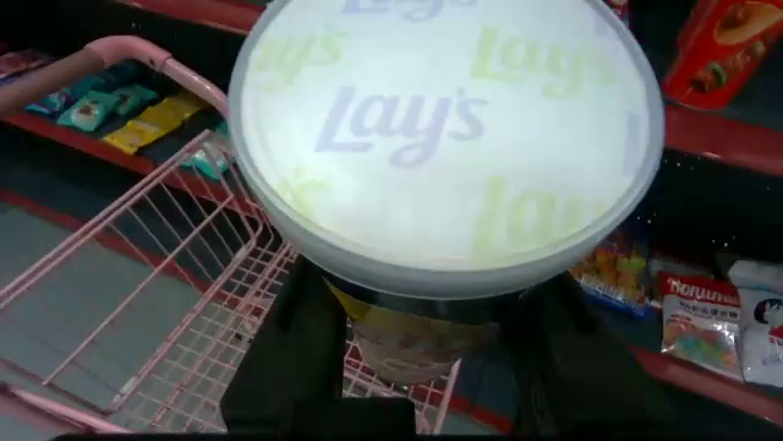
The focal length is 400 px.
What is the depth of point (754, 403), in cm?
65.5
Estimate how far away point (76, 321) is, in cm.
125.8
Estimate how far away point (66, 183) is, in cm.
141.3
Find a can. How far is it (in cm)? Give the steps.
Location: (732, 30)
Edge pixels: (685, 26), (757, 67)
Span in the image = sqrt((757 - 685)^2 + (67 - 26)^2) = 83 px
Actual span ≈ 8.4 cm
Distance from the camera = focal length * actual span / span in the image = 400 * 8.4 / 83 = 40.5 cm
